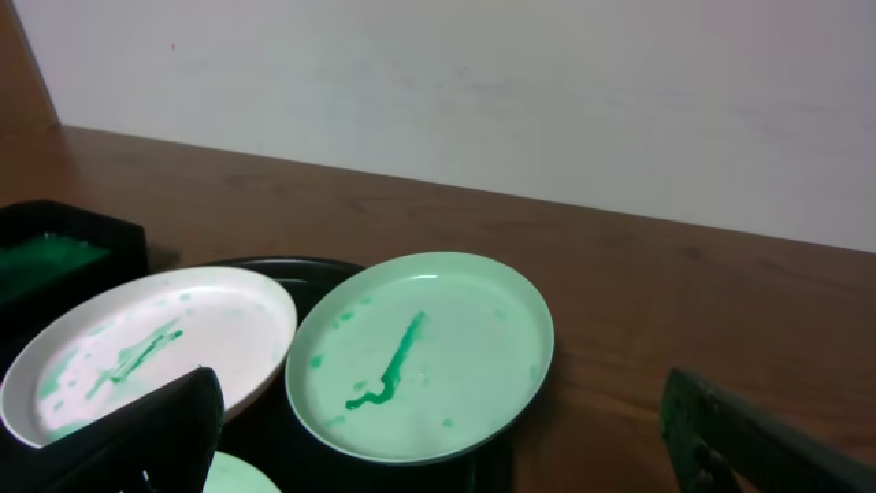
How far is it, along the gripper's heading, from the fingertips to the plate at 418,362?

179 millimeters in the pointing direction.

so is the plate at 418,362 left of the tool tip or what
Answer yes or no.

yes

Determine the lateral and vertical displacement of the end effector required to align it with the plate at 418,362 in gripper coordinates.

Move the gripper 12 millimeters left and 134 millimeters down.

